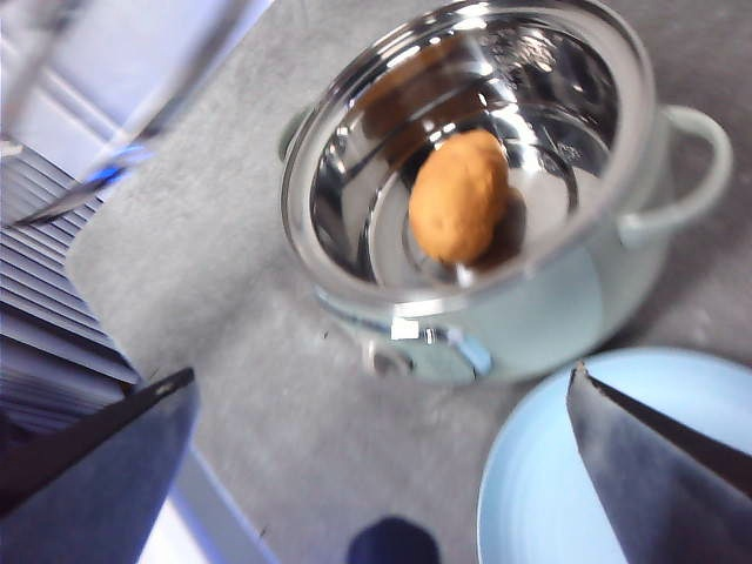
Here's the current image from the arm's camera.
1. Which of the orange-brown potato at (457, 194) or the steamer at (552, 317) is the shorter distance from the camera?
the steamer
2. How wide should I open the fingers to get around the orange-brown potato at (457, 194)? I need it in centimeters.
about 6.6 centimeters
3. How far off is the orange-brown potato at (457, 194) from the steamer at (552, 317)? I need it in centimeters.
about 10.3 centimeters
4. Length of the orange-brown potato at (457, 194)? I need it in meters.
about 0.093 meters
